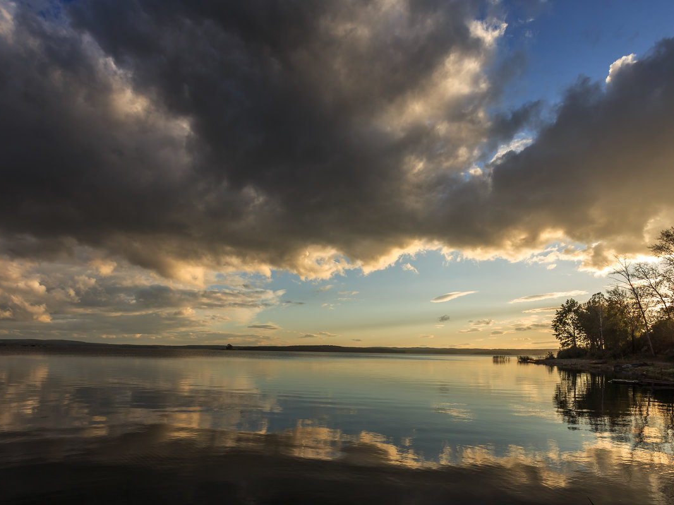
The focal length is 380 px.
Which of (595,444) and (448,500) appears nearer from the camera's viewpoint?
(448,500)

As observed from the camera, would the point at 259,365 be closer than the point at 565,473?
No

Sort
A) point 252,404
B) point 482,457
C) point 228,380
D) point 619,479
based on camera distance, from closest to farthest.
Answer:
point 619,479
point 482,457
point 252,404
point 228,380

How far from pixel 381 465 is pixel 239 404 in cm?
1489

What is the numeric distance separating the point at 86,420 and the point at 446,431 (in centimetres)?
1775

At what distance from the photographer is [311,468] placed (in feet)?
40.8

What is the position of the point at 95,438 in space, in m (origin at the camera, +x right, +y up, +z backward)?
(-9.93, -7.69, -15.76)

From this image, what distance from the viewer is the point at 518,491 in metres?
10.8

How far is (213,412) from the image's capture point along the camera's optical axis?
21852 mm

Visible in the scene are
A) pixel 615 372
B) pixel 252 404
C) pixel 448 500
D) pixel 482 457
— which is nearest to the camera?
pixel 448 500

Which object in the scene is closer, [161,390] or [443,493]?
[443,493]

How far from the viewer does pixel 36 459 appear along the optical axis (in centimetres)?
1287

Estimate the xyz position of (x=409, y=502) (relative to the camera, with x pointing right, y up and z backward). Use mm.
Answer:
(1920, -6609, -9907)

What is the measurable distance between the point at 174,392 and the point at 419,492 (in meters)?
25.6

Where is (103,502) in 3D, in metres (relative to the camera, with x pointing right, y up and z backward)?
(-5.89, -6.34, -9.68)

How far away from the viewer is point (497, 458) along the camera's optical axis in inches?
546

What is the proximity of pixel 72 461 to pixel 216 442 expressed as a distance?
15.6 feet

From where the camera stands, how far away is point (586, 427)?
1968 cm

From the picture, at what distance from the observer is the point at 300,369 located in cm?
6536

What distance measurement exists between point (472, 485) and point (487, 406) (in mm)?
17651

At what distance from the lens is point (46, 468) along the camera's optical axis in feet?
39.7

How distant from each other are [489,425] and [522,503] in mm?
10629

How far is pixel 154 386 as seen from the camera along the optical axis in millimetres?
35327
